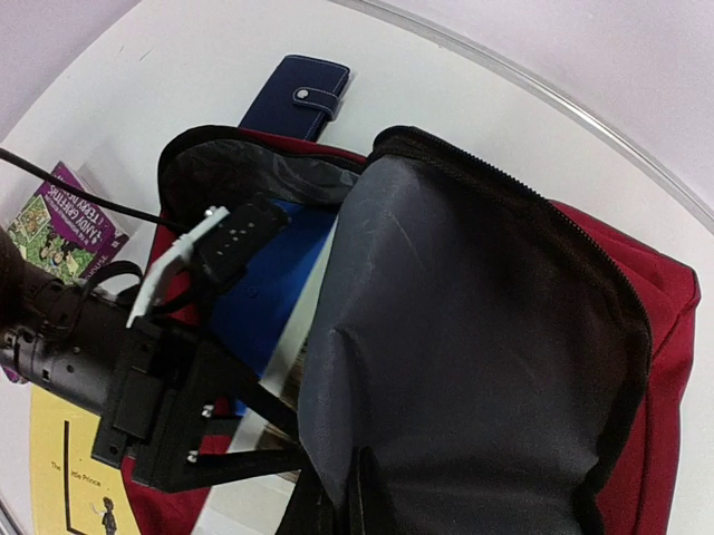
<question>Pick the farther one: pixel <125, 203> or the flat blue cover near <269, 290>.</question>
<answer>Pixel <125, 203></answer>
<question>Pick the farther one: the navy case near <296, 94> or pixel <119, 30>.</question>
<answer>Pixel <119, 30></answer>
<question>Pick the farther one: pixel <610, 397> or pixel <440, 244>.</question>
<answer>Pixel <610, 397></answer>
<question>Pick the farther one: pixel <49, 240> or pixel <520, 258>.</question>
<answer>Pixel <49, 240></answer>
